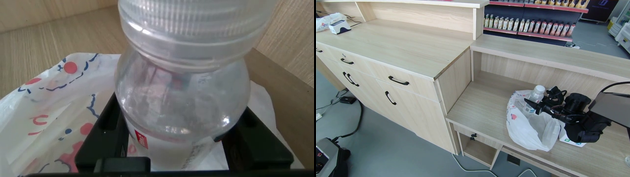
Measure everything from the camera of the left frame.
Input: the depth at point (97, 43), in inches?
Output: Approximately 12 inches.
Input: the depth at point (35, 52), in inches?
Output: Approximately 12 inches.
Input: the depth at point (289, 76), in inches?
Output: Approximately 10 inches.
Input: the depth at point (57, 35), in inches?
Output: Approximately 13 inches.
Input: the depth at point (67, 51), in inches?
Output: Approximately 11 inches.
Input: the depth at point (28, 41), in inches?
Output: Approximately 12 inches.
